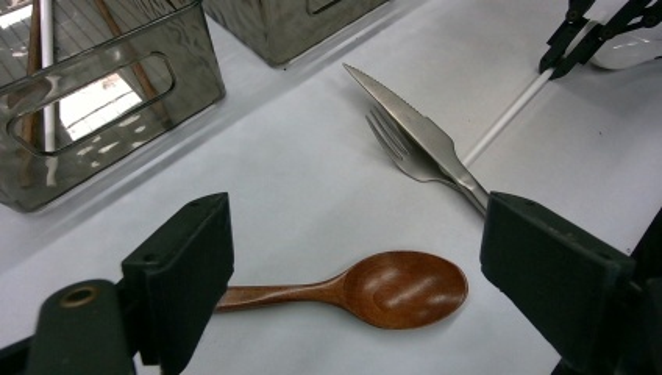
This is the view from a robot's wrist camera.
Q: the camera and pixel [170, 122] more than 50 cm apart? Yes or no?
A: No
